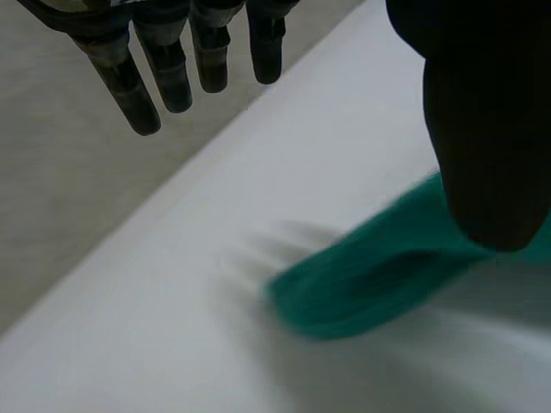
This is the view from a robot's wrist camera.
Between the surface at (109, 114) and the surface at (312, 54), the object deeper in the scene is the surface at (312, 54).
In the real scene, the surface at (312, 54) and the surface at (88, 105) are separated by 47.5 cm, point to point.
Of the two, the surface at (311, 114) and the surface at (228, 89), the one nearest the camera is the surface at (311, 114).
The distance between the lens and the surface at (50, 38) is 54.0 cm.
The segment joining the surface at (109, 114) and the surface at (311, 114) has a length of 37.4 cm.
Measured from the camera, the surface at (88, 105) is 58.1 cm away.
